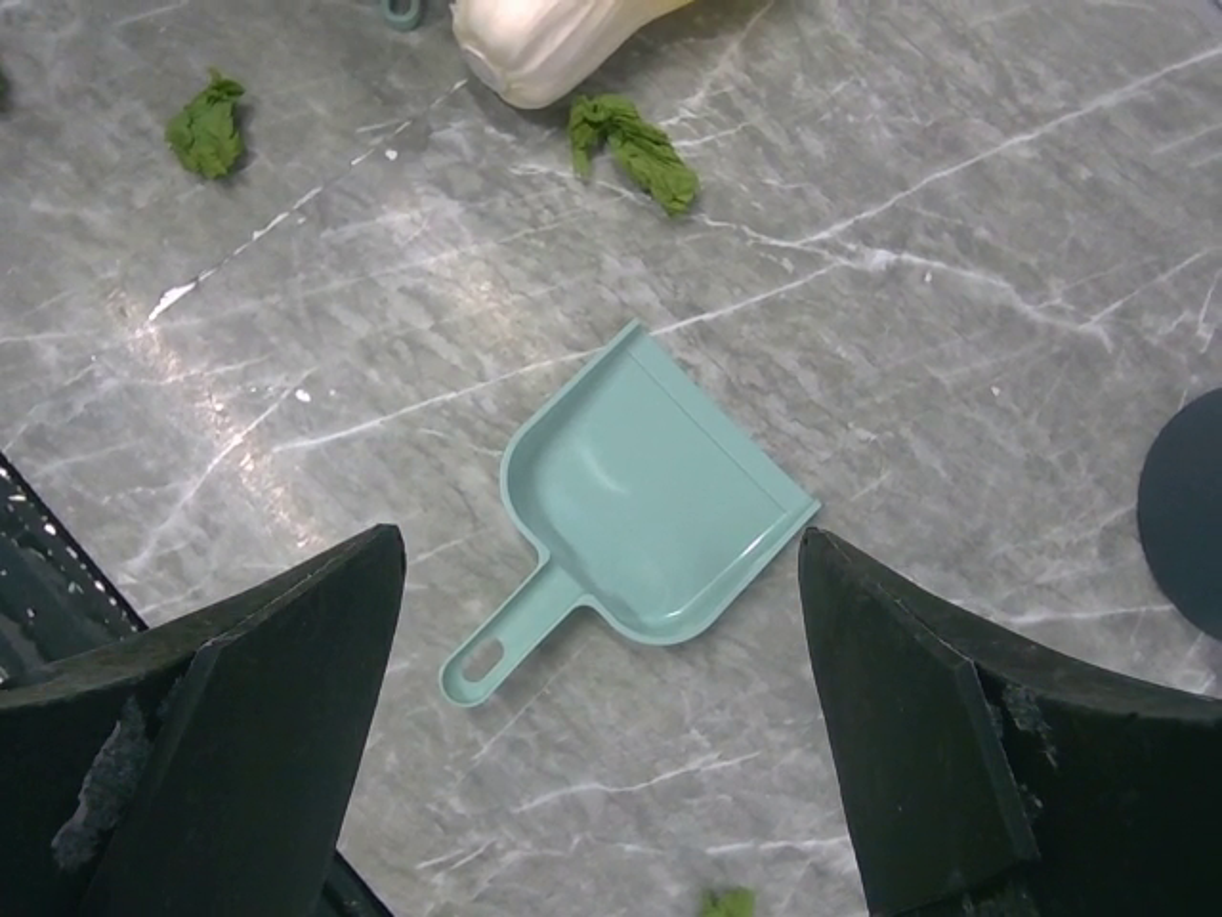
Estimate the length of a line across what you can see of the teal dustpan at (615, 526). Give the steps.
True span ≈ 20.4 cm
Edges: (447, 697), (725, 416)
Apparent span = √((725 − 447)² + (697 − 416)²) = 395 px
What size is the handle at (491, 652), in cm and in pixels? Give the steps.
True span ≈ 8.1 cm
Edges: (447, 697), (568, 576)
Apparent span = √((568 − 447)² + (697 − 576)²) = 171 px
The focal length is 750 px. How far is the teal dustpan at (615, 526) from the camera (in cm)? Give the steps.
Depth = focal length × true span / apparent span = 750 × 20.4 / 395 = 38.7 cm
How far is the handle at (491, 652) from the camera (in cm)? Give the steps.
Depth = focal length × true span / apparent span = 750 × 8.1 / 171 = 35.5 cm
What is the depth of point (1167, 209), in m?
0.455
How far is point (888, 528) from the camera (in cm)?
42.0
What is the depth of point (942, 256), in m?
0.439
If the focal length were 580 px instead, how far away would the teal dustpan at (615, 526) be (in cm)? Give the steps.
Depth = focal length × true span / apparent span = 580 × 20.4 / 395 = 30.0 cm
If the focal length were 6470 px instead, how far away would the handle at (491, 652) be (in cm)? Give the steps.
Depth = focal length × true span / apparent span = 6470 × 8.1 / 171 = 306.5 cm
